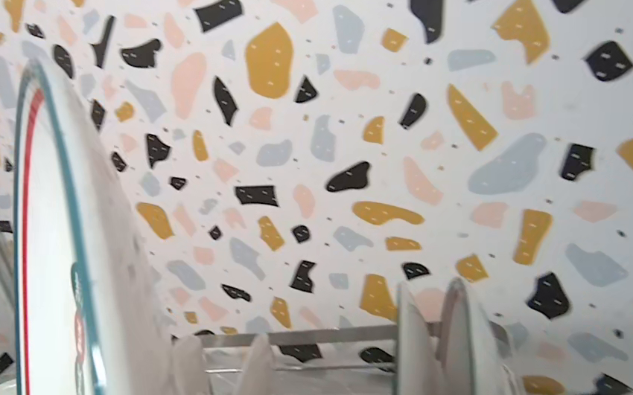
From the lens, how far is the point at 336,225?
55.6cm

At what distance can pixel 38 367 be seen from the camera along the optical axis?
0.18 m

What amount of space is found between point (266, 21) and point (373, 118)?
0.444 feet

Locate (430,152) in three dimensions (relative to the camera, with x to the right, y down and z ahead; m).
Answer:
(0.095, -0.035, 0.498)

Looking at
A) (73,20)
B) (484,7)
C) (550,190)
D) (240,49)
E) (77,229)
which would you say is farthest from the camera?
(73,20)

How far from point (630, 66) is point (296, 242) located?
0.31 meters

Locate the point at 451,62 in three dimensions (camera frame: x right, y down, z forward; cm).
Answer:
(10.3, -10.2, 46.7)

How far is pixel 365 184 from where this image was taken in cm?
53.0

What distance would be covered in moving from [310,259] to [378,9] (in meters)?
0.25

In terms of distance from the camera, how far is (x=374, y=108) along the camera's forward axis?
0.50m

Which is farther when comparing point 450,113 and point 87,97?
point 87,97

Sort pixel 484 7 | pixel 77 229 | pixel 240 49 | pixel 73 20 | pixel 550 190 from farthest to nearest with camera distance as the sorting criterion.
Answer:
1. pixel 73 20
2. pixel 240 49
3. pixel 550 190
4. pixel 484 7
5. pixel 77 229

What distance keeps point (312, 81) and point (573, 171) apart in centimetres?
22.6

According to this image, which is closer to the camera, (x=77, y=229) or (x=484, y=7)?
(x=77, y=229)

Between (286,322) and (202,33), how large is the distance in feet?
1.10

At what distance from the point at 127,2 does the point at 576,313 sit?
1.732 feet

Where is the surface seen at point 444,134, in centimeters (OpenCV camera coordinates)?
(10.4, -4.9, 48.8)

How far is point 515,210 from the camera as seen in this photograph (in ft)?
1.61

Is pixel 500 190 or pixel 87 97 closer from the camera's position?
pixel 500 190

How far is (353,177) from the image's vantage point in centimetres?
53.2

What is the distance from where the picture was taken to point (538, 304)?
513mm

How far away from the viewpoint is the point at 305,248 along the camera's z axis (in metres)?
0.58

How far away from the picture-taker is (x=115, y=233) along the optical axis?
8.2 cm
